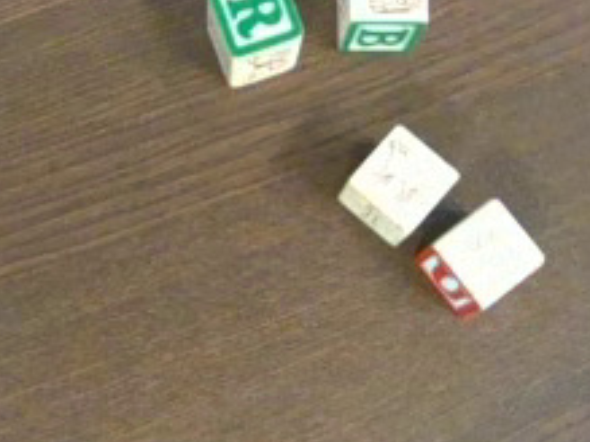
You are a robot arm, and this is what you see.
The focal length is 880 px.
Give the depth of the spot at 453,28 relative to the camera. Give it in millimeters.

About 383 mm

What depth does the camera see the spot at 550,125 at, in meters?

About 0.377 m

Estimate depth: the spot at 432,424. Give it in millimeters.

About 344 mm

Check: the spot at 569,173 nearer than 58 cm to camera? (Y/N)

Y

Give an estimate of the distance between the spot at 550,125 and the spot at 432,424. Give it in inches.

About 5.2 in

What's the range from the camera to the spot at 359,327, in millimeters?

About 350 mm

